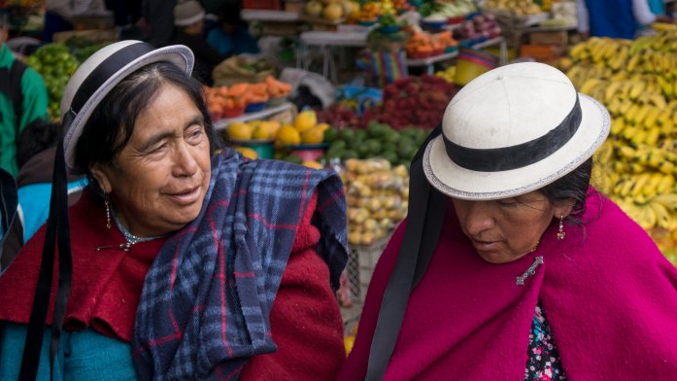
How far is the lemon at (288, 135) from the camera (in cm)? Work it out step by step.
Edge pixels: (274, 139), (301, 139)
True size ≈ 16.9 cm
Apparent size = 301 − 274 = 27 px
Focal length ≈ 970 px
Depth = focal length × true size ÷ apparent size = 970 × 16.9 ÷ 27 = 607.1 cm
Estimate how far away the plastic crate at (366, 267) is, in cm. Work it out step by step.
Edge pixels: (387, 235), (358, 303)
True size ≈ 36.9 cm
Apparent size = √((387 − 358)² + (303 − 235)²) = 74 px
Depth = focal length × true size ÷ apparent size = 970 × 36.9 ÷ 74 = 483.7 cm
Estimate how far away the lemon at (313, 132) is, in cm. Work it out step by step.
Edge pixels: (301, 139), (328, 128)
True size ≈ 19.2 cm
Apparent size = √((328 − 301)² + (139 − 128)²) = 29 px
Depth = focal length × true size ÷ apparent size = 970 × 19.2 ÷ 29 = 642.2 cm
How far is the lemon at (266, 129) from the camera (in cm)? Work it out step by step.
Edge pixels: (253, 128), (279, 128)
True size ≈ 17.3 cm
Apparent size = 279 − 253 = 26 px
Depth = focal length × true size ÷ apparent size = 970 × 17.3 ÷ 26 = 645.4 cm
